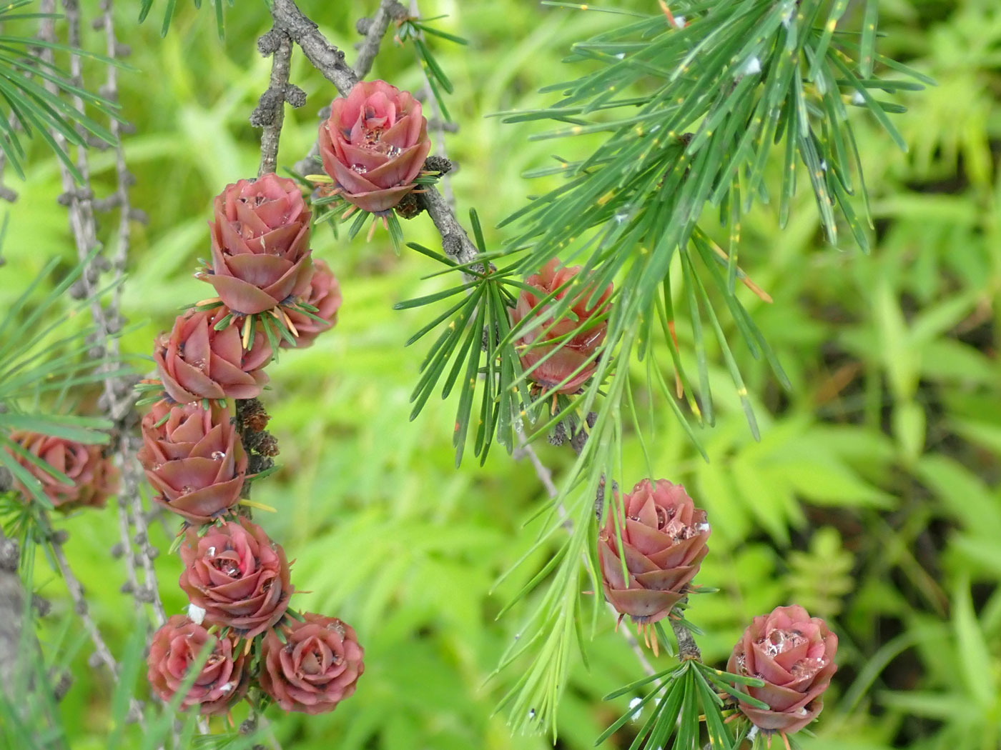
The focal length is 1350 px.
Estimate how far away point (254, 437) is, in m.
0.23
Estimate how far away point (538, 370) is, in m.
0.22
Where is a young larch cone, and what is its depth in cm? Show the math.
Location: (652, 550)
Opposite edges: (633, 620), (670, 482)
Span in pixels = √((670 - 633)² + (620 - 482)²) = 143 px
Real span ≈ 2.2 cm
Distance from the camera = focal length · real span / span in pixels = 1350 · 2.2 / 143 = 20.8 cm
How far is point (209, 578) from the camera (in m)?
0.21
